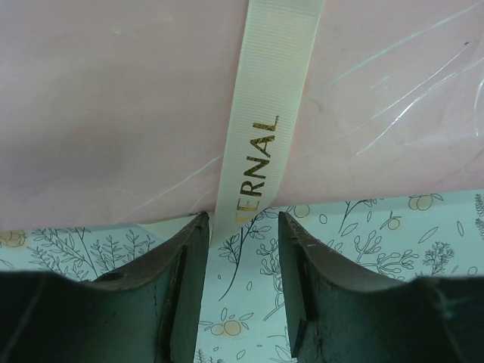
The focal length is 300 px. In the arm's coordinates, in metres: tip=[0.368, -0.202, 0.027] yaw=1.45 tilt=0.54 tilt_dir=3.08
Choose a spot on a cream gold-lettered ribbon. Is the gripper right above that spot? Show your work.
Cream gold-lettered ribbon: at (281, 26)
Going straight down, the gripper lands at: (242, 221)
Error right in the image ≈ 0.015 m
Error up in the image ≈ 0.084 m
Image right, in the arm's axes = (cos(yaw), sin(yaw)) = (cos(1.45), sin(1.45)) = (0.121, 0.993)
Image up, in the arm's axes = (-sin(yaw), cos(yaw)) = (-0.993, 0.121)
Move = error right * image right + error up * image up = 0.015 * (0.121, 0.993) + 0.084 * (-0.993, 0.121) = (-0.082, 0.025) m
Target = tip + move = (0.368, -0.202) + (-0.082, 0.025) = (0.286, -0.177) m
Distance to move = sqrt((-0.082)^2 + 0.025^2) = 0.086 m
Lined up (within 0.02 m)? 0.086 >= 0.02, so no
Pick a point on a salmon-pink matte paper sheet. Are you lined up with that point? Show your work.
Salmon-pink matte paper sheet: at (116, 90)
Going straight down, the gripper lands at: (242, 221)
Error right in the image ≈ -0.049 m
Error up in the image ≈ 0.064 m
Image right, in the arm's axes = (cos(yaw), sin(yaw)) = (cos(1.45), sin(1.45)) = (0.121, 0.993)
Image up, in the arm's axes = (-sin(yaw), cos(yaw)) = (-0.993, 0.121)
Move = error right * image right + error up * image up = -0.049 * (0.121, 0.993) + 0.064 * (-0.993, 0.121) = (-0.069, -0.041) m
Target = tip + move = (0.368, -0.202) + (-0.069, -0.041) = (0.299, -0.243) m
Distance to move = sqrt((-0.069)^2 + (-0.041)^2) = 0.080 m
Lined up (within 0.02 m)? 0.080 >= 0.02, so no
